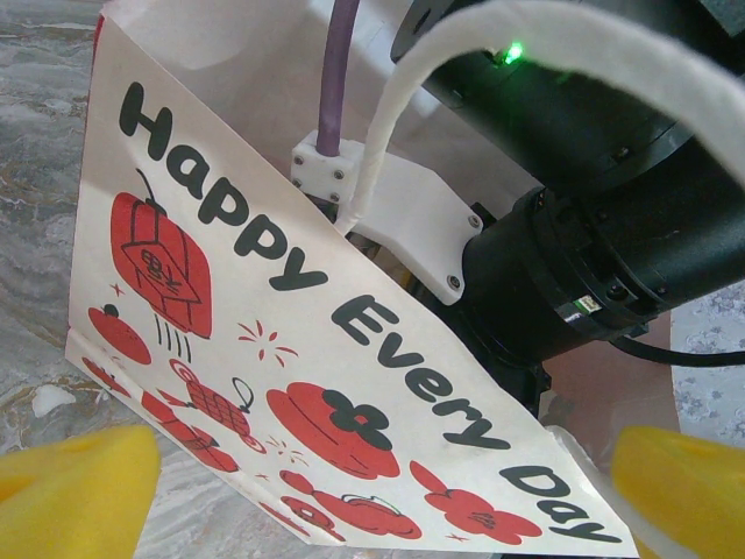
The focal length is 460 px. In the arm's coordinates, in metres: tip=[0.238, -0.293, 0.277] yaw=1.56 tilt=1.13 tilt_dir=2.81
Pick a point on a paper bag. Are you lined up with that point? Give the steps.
Paper bag: pixel (376, 474)
Going straight down, the gripper lands at: (148, 534)
Gap right in the image ≈ 0.056 m
Gap up in the image ≈ 0.016 m
Image right, in the arm's axes = (cos(yaw), sin(yaw)) = (cos(1.56), sin(1.56)) = (0.011, 1.000)
Image up, in the arm's axes = (-sin(yaw), cos(yaw)) = (-1.000, 0.011)
Move = gap right × image right + gap up × image up = 0.056 × (0.011, 1.000) + 0.016 × (-1.000, 0.011) = (-0.015, 0.056) m
Goal = tip + move = (0.238, -0.293) + (-0.015, 0.056) = (0.223, -0.237) m
Length of the move = √((-0.015)² + 0.056²) = 0.058 m
Lined up (within 0.02 m)? 0.058 ≥ 0.02, so no
